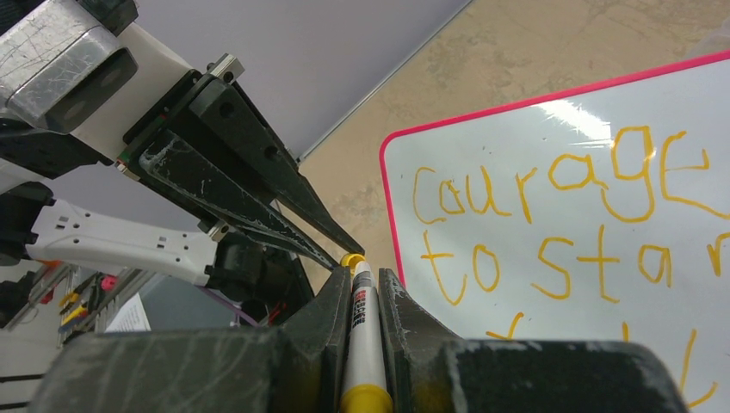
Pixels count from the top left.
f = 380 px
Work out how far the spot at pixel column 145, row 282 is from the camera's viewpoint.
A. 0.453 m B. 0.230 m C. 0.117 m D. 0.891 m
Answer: D.
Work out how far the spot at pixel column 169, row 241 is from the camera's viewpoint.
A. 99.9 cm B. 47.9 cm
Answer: B.
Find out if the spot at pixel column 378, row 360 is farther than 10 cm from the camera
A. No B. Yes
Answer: A.
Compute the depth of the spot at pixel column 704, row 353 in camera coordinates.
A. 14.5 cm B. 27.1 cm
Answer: B.
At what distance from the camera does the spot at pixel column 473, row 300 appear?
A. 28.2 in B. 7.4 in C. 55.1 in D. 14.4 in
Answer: D.
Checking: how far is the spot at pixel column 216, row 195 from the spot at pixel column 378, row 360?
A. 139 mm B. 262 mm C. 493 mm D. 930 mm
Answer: A.
